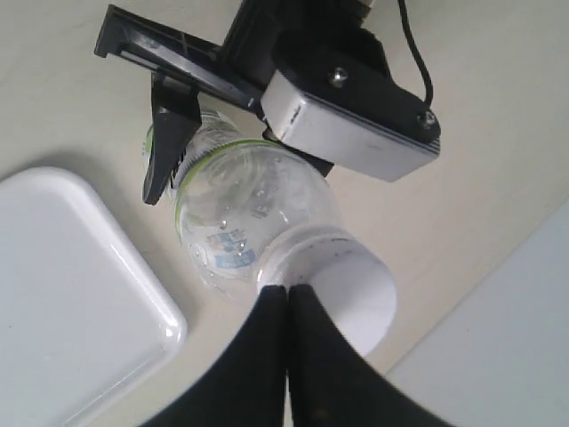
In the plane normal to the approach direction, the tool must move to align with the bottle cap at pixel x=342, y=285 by 14mm right and 11mm up.
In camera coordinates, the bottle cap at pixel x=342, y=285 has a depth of 116mm.
